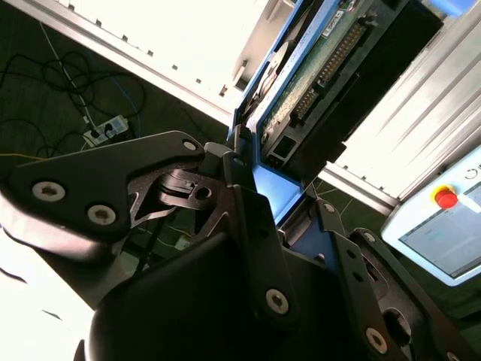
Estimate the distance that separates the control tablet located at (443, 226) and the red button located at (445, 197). 3.1 in
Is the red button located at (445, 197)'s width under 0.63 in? no
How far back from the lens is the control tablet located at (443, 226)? 19.8 in
